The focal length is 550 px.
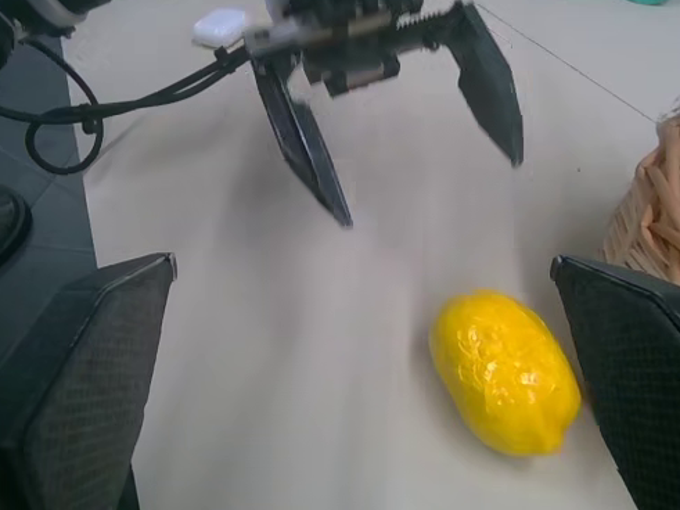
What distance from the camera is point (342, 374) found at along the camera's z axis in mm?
262

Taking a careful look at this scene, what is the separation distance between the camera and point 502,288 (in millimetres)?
290

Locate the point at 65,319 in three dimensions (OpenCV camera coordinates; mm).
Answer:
(-34, 8, 66)

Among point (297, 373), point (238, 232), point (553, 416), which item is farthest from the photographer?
point (238, 232)

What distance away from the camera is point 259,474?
0.234 m

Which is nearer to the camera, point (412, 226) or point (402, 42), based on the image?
point (402, 42)

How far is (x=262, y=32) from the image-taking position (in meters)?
0.227

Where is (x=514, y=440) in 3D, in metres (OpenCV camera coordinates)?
(0.067, 0.071, 0.214)

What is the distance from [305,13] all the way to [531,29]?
0.329 m

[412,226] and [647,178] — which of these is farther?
[412,226]

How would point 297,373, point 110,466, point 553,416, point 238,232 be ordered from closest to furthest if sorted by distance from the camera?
point 110,466 < point 553,416 < point 297,373 < point 238,232

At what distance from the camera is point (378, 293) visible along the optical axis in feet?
0.957

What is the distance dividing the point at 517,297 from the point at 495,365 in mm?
79

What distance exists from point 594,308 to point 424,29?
7.04 inches

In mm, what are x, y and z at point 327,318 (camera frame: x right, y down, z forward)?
(-7, 32, 282)

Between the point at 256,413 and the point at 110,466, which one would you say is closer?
the point at 110,466

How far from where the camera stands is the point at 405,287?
29.3 cm

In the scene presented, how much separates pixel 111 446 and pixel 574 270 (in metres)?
0.078

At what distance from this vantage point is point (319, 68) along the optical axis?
0.772ft

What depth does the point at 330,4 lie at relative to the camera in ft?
0.676

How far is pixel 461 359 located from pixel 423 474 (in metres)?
0.052

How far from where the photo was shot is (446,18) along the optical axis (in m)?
0.232
